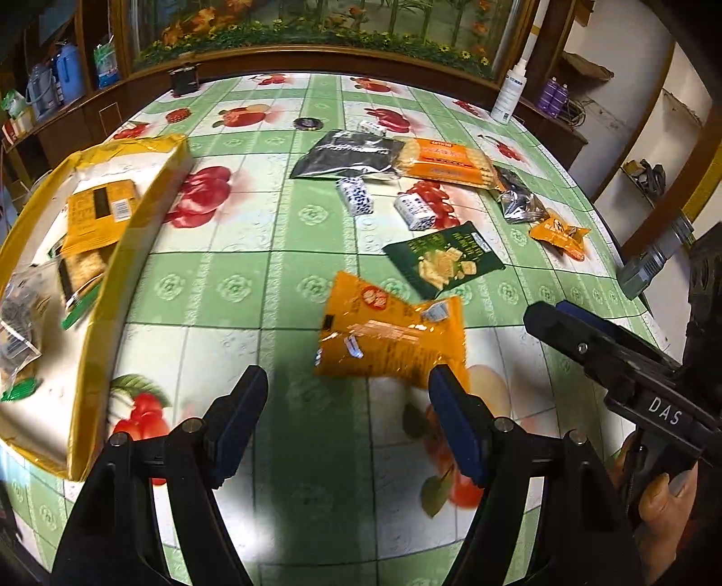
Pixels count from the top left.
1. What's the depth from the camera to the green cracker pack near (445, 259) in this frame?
188 millimeters
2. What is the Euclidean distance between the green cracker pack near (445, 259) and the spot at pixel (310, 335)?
107 millimeters
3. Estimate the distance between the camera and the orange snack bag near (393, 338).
143 millimeters
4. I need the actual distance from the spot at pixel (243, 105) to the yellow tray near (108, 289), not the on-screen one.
349 millimeters
